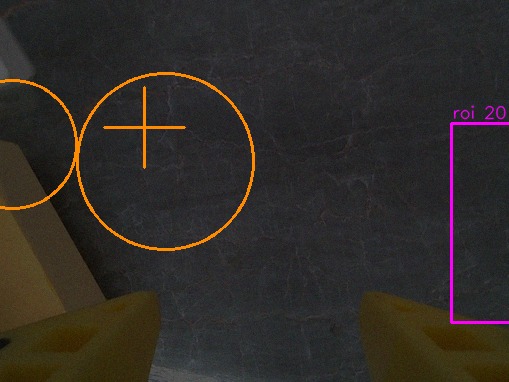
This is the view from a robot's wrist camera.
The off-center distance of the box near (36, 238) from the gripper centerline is 14 cm to the left.
